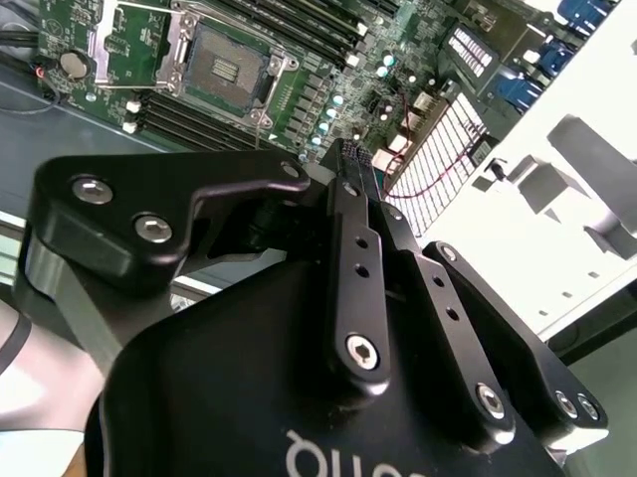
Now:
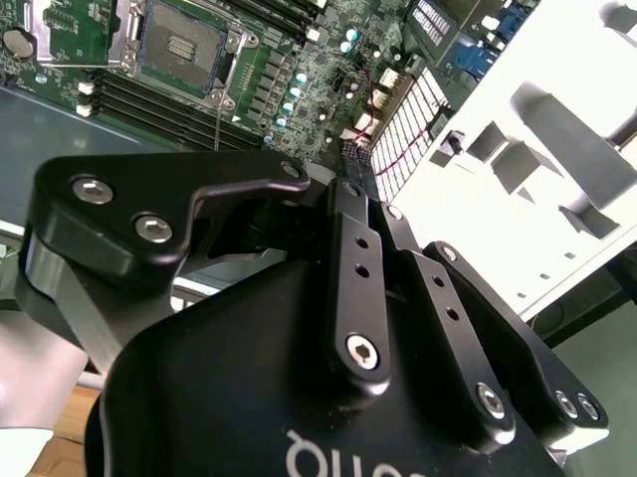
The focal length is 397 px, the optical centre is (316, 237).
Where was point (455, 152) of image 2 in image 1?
[497, 178]
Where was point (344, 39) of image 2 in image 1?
[381, 64]
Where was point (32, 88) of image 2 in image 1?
[81, 106]
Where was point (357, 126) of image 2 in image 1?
[392, 147]
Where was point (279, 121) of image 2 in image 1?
[314, 140]
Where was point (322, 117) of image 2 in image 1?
[356, 137]
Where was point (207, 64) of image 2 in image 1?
[248, 85]
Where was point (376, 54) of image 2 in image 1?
[411, 78]
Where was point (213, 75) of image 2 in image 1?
[253, 95]
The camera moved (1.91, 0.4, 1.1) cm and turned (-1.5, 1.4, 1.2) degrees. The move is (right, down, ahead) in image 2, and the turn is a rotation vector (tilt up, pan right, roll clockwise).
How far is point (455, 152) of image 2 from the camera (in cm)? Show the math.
Same point in image 1: (497, 178)
Lens distortion: small
With the camera's turn undone = (497, 178) rotated by (1.5, -1.4, -1.2) degrees = (485, 164)
Parallax in x = 485 − 455 = 30 px
Pixels from centre = 485 − 316 = 169 px
Depth = (focal length × move right − pixels from centre × move ahead) / parallax = (397 × 1.91 − 169 × 1.1) / 30 = (758.27 − 185.9) / 30 = 572.37 / 30 = 19.1 cm
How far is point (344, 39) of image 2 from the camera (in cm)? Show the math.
Same point in image 1: (381, 64)
Lens distortion: small
With the camera's turn undone = (381, 64) rotated by (1.5, -1.4, -1.2) degrees = (368, 51)
Parallax in x = 368 − 344 = 24 px
Pixels from centre = 368 − 316 = 52 px
Depth = (focal length × move right − pixels from centre × move ahead) / parallax = (397 × 1.91 − 52 × 1.1) / 24 = (758.27 − 57.2) / 24 = 701.07 / 24 = 29.2 cm
